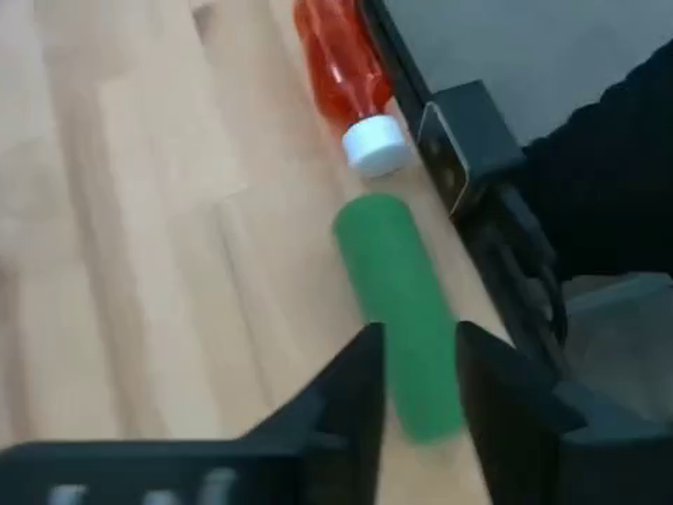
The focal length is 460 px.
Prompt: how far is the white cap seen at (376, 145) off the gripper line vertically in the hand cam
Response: Up 3.2 centimeters.

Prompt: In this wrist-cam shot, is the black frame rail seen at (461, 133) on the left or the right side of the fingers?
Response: Right.

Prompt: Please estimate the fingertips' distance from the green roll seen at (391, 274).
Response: Around 7.3 centimeters.

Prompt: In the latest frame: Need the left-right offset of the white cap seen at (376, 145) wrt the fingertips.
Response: Left 0.9 centimeters.

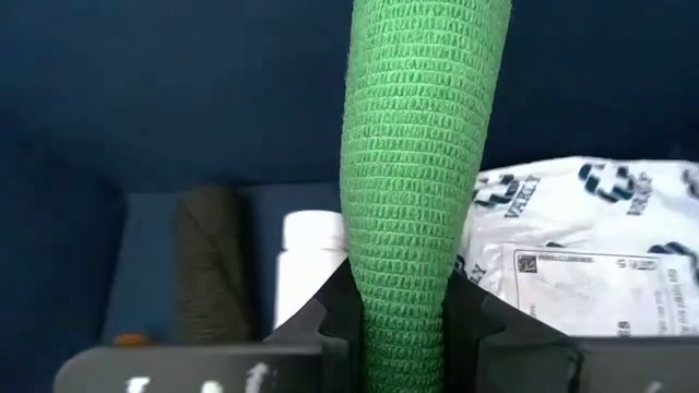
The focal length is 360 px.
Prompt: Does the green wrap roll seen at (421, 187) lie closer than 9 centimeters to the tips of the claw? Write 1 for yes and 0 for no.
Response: 1

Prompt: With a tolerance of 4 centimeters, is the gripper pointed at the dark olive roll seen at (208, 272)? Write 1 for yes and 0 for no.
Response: 0

